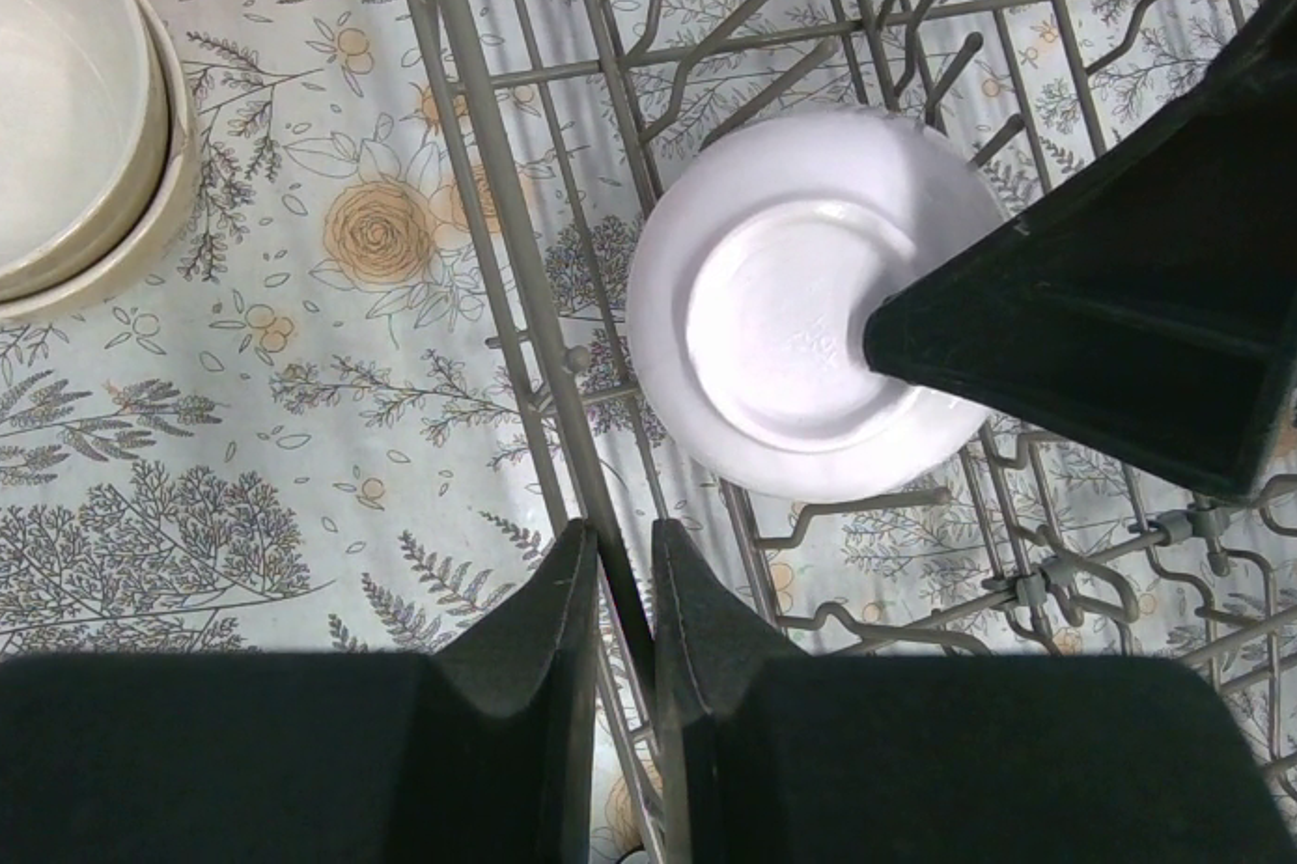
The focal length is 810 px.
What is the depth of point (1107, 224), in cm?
13.8
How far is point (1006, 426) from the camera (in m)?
0.340
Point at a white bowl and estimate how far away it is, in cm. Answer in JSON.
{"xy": [835, 200], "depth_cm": 17.8}
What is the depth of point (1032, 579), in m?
0.335
